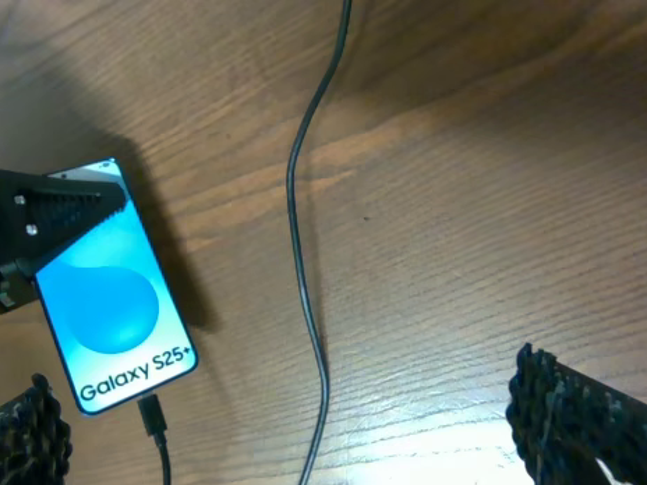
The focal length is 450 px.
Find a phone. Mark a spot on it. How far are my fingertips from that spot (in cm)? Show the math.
Where the fingertips would meet: at (271, 415), depth ≈ 9.5 cm
Phone: at (126, 347), depth ≈ 28.0 cm
Forward = object depth - fingertip depth = 28.0 - 9.5 = 18.5 cm
Right of the fingertips ≈ -9.0 cm
Down from the fingertips ≈ 2.7 cm
Total distance = sqrt(forward^2 + right^2 + down^2) = sqrt(18.5^2 + (-9.0)^2 + 2.7^2) = 20.7 cm
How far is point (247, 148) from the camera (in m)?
0.31
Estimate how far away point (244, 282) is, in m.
0.31
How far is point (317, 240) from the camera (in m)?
0.29
